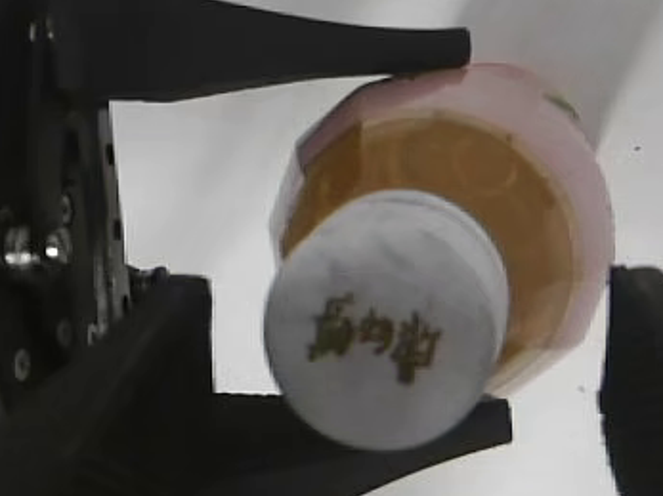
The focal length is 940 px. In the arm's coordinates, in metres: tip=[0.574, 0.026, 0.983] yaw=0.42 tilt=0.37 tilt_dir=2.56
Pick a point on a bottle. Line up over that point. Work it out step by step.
Bottle: at (442, 226)
Going straight down, the gripper lands at: (410, 340)
Error right in the image ≈ 0.004 m
Error up in the image ≈ 0.015 m
Image right, in the arm's axes = (cos(yaw), sin(yaw)) = (cos(0.42), sin(0.42)) = (0.913, 0.408)
Image up, in the arm's axes = (-sin(yaw), cos(yaw)) = (-0.408, 0.913)
Move = error right × image right + error up × image up = 0.004 × (0.913, 0.408) + 0.015 × (-0.408, 0.913) = (-0.002, 0.015) m
Target = tip + move = (0.574, 0.026) + (-0.002, 0.015) = (0.572, 0.041) m
Length of the move = √((-0.002)² + 0.015²) = 0.015 m
Already lined up (within 0.02 m)? 0.015 < 0.02, so yes
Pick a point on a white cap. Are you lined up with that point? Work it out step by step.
White cap: at (386, 308)
Going straight down, the gripper lands at: (410, 340)
Error right in the image ≈ -0.002 m
Error up in the image ≈ 0.005 m
Image right, in the arm's axes = (cos(yaw), sin(yaw)) = (cos(0.42), sin(0.42)) = (0.913, 0.408)
Image up, in the arm's axes = (-sin(yaw), cos(yaw)) = (-0.408, 0.913)
Move = error right × image right + error up × image up = -0.002 × (0.913, 0.408) + 0.005 × (-0.408, 0.913) = (-0.004, 0.004) m
Target = tip + move = (0.574, 0.026) + (-0.004, 0.004) = (0.570, 0.030) m
Length of the move = √((-0.004)² + 0.004²) = 0.006 m
Lined up (within 0.02 m)? 0.006 < 0.02, so yes
